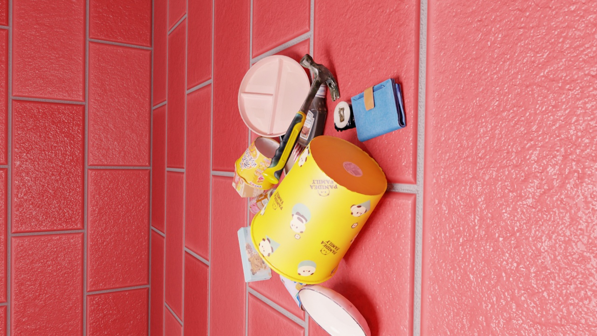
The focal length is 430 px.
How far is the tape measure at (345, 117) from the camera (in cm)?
99.8
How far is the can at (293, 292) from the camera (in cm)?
116.4
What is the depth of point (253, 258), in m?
1.355
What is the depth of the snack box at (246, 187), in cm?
141.4
